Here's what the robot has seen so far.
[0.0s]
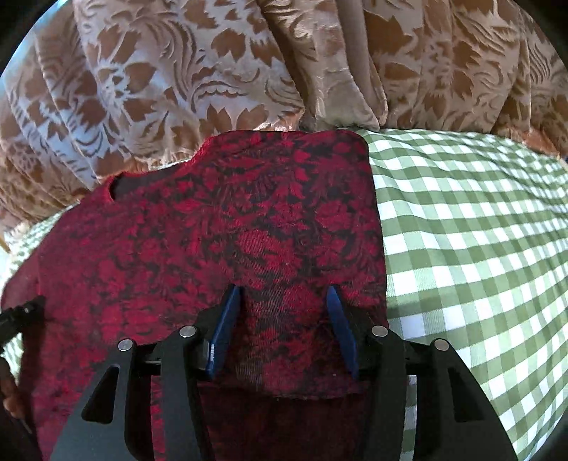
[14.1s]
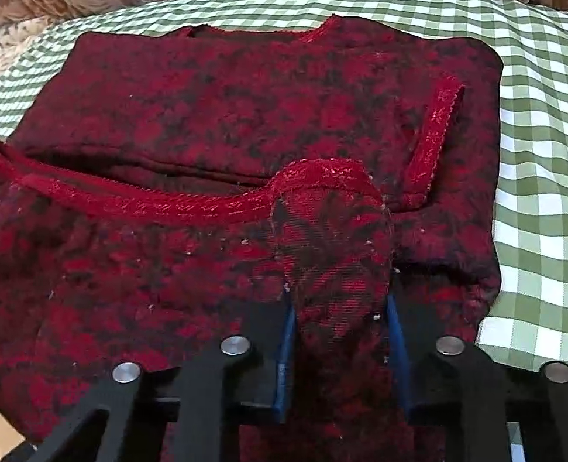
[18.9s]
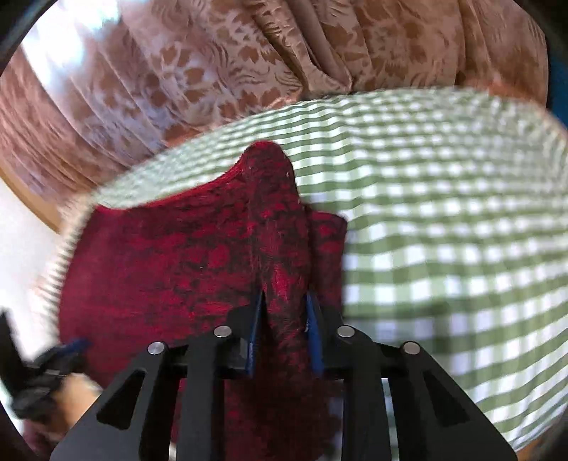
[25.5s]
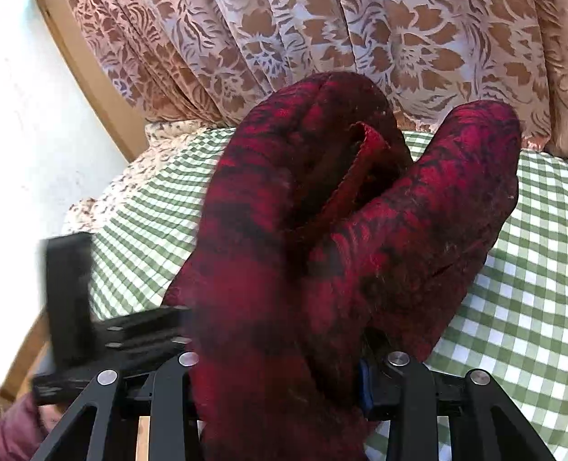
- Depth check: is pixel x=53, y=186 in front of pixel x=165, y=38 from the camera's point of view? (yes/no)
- no
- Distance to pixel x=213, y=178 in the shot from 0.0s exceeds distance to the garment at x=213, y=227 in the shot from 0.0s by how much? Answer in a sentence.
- Pixel x=213, y=178 in the shot from 0.0s sits 2.5 centimetres further back.
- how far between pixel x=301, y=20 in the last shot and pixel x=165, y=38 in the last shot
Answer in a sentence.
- It comes to 41.3 centimetres.
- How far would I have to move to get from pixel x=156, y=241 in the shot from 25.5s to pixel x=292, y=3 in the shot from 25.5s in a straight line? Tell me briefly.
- Somewhere around 50.1 centimetres.
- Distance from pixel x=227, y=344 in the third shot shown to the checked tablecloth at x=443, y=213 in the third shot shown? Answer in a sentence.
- It's about 21.4 centimetres.
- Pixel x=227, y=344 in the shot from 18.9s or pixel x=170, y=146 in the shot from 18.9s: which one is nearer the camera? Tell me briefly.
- Going with pixel x=227, y=344 in the shot from 18.9s.
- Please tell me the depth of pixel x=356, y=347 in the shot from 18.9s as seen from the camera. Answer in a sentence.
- Its depth is about 6.7 centimetres.
